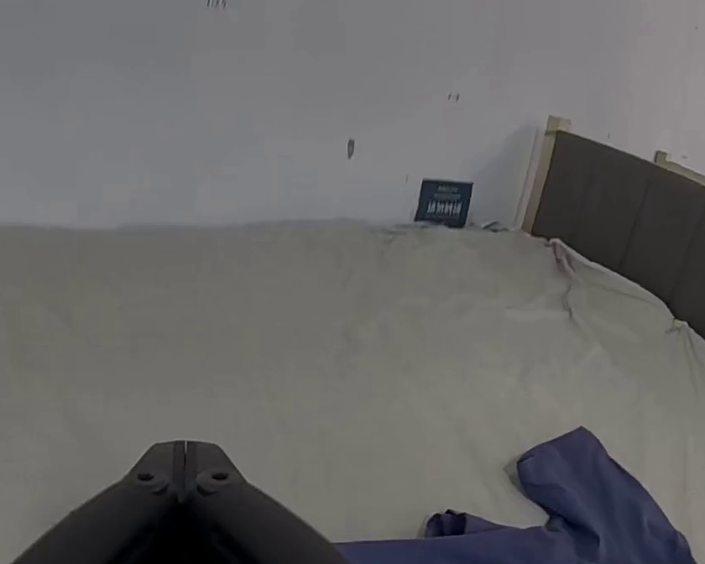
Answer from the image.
Operator: Which is nearer in depth, the spot at pixel (111, 532) or the spot at pixel (308, 61)?
Robot: The spot at pixel (111, 532).
Operator: Can you measure the spot at pixel (308, 61) to the spot at pixel (520, 144)?
Robot: Approx. 69.7 centimetres.
Operator: What distance separates the spot at pixel (9, 18) from the camera?
Robot: Approx. 61.4 centimetres.
Operator: Relative to the spot at pixel (456, 519), how far back does the spot at pixel (493, 435) sit?
Robot: Approx. 14.4 centimetres.
Operator: Estimate the camera's range to the spot at pixel (243, 503).
Robot: Approx. 8.5 centimetres.
Operator: Estimate the distance from the camera to the spot at pixel (520, 144).
Robot: Approx. 131.9 centimetres.
Operator: I'm wondering how far the spot at pixel (111, 532) is from the spot at pixel (493, 435).
Robot: Approx. 54.1 centimetres.
Operator: Give me the direct distance from the spot at pixel (243, 503) to the spot at pixel (9, 18).
Robot: Approx. 94.9 centimetres.
